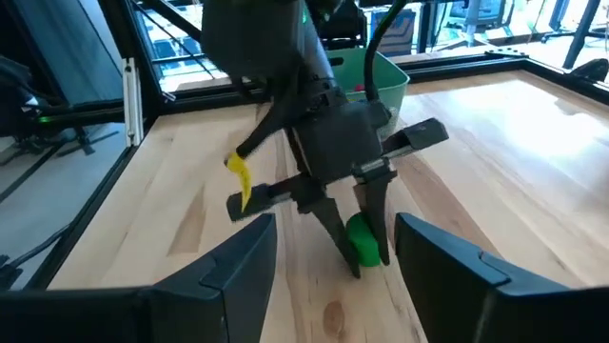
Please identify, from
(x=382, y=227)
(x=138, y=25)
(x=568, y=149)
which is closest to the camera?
(x=382, y=227)

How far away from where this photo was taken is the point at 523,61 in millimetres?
616

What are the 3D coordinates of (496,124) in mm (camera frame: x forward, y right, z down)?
(456, 275, -71)

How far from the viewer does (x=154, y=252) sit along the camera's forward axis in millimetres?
302

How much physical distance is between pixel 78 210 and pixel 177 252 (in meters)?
0.161

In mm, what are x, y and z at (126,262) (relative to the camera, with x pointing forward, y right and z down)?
(293, -176, 86)

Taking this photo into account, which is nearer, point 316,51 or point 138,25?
point 316,51

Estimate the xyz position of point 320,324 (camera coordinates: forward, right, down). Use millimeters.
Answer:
(232, 7, 114)

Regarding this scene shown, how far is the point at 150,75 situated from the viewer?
538mm

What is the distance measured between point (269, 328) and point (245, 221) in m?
0.122

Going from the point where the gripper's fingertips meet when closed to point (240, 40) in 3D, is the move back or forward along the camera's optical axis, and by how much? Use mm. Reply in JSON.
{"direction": "forward", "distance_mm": 54}

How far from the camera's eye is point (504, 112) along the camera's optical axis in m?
0.481

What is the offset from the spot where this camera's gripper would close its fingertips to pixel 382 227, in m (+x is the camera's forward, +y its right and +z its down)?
(0.142, 0.047, 0.026)

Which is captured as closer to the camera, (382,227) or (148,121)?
(382,227)

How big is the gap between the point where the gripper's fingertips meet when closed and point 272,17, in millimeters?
117

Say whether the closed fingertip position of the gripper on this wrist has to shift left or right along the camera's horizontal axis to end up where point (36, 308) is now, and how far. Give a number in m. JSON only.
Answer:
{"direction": "left", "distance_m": 0.042}

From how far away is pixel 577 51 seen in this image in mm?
2786

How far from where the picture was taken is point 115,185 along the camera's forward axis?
15.82 inches

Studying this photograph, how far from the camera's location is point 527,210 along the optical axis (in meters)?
0.310

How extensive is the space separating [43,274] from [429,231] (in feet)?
1.164

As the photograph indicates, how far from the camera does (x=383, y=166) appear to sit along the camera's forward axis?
0.764 feet

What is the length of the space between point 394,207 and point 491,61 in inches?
19.15

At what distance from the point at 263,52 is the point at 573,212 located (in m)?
0.332

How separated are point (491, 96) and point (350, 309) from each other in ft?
1.549

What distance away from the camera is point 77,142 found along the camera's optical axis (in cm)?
240.6

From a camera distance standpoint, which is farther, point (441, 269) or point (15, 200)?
point (15, 200)

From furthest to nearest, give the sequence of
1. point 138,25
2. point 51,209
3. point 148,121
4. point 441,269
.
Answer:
point 51,209 > point 148,121 > point 138,25 > point 441,269
